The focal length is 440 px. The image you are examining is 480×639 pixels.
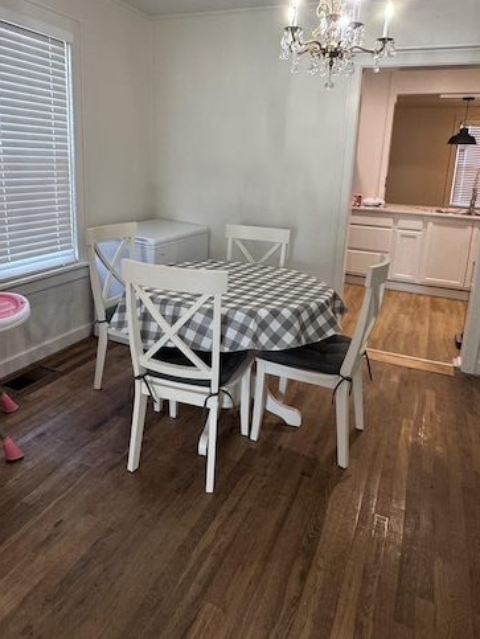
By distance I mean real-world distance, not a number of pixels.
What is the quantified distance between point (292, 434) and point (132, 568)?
1.07 meters

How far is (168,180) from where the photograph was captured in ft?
12.5

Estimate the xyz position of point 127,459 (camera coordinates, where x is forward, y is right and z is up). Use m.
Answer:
(2.23, -0.54, -0.65)

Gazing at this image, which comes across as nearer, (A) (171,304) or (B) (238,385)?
(A) (171,304)

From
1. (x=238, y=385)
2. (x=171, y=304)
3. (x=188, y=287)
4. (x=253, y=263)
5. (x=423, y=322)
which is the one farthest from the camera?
(x=423, y=322)

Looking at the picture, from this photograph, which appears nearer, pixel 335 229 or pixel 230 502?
pixel 230 502

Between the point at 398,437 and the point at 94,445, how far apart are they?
5.30 ft

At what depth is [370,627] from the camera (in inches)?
61.3

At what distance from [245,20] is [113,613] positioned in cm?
362

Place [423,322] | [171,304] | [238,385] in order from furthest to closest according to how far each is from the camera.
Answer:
[423,322] > [238,385] > [171,304]

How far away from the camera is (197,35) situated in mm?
3275

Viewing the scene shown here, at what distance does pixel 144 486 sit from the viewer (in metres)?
2.08

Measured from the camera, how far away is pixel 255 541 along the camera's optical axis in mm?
1831

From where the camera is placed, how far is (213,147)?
355cm

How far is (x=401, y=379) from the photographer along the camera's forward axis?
318cm

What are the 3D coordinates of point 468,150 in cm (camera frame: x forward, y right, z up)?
(557, 303, 228)

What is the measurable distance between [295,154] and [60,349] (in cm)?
233

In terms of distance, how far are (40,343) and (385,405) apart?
2347mm

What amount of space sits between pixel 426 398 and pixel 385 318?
4.93ft

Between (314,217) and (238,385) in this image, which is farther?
(314,217)

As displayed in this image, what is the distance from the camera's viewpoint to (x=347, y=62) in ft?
6.67

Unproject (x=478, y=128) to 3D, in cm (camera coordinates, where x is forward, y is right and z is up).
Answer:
(549, 313, 253)

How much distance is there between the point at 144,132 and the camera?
363 cm
